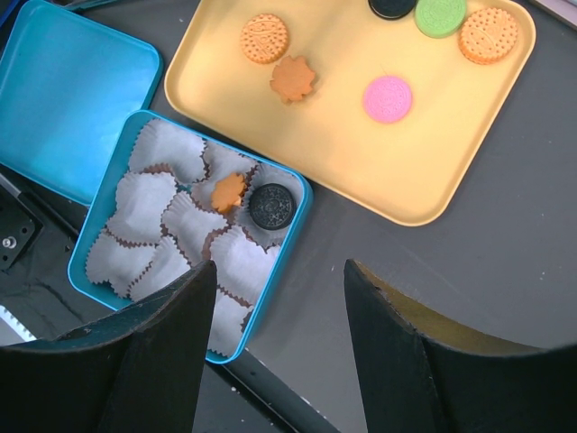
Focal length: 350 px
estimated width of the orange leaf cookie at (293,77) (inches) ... 1.5
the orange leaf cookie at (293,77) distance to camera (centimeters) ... 33.6
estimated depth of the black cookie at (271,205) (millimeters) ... 340
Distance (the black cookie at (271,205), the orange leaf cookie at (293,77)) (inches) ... 4.9
